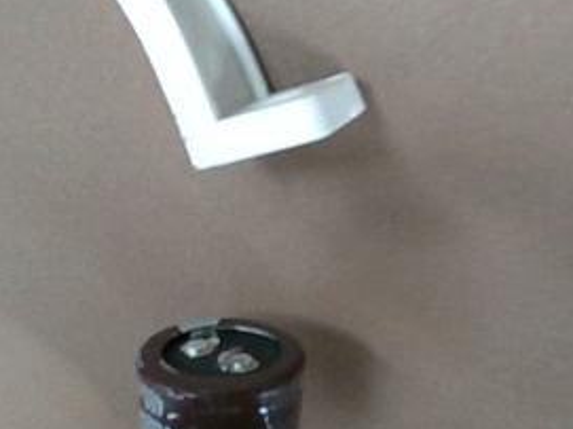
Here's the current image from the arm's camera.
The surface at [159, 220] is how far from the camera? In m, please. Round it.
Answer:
Around 0.17 m.
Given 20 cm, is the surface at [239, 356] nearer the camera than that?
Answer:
yep
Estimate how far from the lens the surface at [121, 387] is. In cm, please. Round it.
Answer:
19 cm or so.
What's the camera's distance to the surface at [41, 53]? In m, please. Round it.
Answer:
The surface at [41, 53] sits about 0.17 m away.
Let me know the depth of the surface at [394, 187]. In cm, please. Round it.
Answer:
Depth: 16 cm.
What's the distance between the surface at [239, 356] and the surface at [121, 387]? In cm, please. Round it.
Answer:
roughly 5 cm
